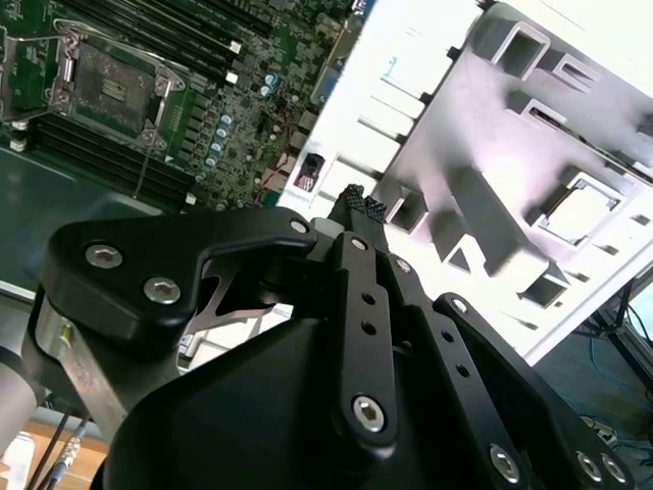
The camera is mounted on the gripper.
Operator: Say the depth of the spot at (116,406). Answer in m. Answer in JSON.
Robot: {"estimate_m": 0.065}
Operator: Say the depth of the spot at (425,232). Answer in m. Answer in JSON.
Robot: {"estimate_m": 0.406}
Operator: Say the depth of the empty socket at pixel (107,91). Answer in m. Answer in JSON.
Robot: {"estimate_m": 0.325}
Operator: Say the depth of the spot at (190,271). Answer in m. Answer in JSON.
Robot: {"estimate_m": 0.081}
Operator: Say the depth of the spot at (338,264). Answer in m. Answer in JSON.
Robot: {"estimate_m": 0.105}
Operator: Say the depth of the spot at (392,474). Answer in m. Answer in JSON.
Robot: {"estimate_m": 0.063}
